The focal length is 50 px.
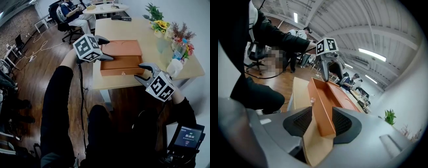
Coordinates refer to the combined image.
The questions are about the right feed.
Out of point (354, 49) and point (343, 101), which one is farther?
point (354, 49)

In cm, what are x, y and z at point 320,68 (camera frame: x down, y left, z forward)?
(-6.2, 0.7, 20.6)

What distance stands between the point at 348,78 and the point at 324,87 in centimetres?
191.8

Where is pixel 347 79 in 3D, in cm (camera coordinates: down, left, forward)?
(-11.0, -101.9, 186.7)

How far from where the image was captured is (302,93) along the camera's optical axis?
0.640 ft

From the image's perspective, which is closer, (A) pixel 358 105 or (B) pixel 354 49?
(A) pixel 358 105

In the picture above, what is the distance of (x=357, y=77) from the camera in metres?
1.650

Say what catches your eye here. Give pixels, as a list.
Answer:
- small clasp [312,100]

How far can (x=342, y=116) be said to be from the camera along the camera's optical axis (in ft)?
0.207

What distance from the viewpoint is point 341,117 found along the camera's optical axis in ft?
0.211

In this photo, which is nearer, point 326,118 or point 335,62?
point 326,118

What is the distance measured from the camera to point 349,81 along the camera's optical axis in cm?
184.9

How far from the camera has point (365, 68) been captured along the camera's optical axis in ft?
9.694

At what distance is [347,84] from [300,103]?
6.420 feet

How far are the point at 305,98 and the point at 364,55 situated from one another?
3559mm

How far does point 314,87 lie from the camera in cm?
18.8

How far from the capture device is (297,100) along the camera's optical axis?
0.153 meters

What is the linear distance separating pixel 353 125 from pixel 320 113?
98mm
